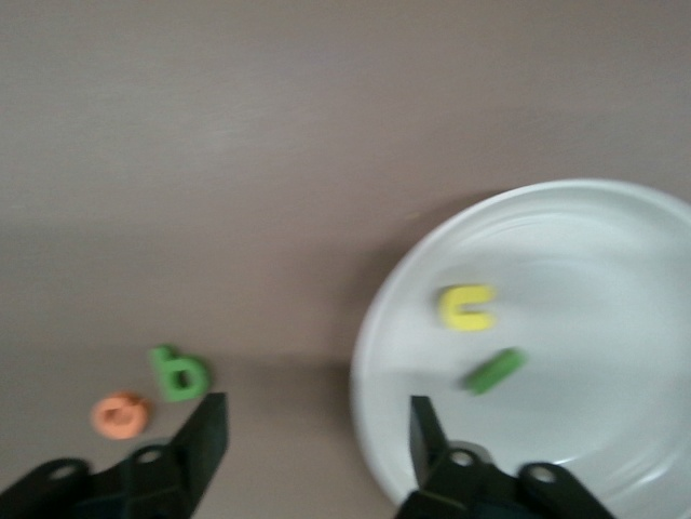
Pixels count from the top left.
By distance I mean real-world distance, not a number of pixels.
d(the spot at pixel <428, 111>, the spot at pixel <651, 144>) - 11 centimetres.
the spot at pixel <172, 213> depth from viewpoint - 22 centimetres.
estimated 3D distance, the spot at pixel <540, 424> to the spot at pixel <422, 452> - 14 centimetres.
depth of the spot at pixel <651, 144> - 21 centimetres.
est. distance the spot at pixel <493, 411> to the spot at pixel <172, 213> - 20 centimetres.
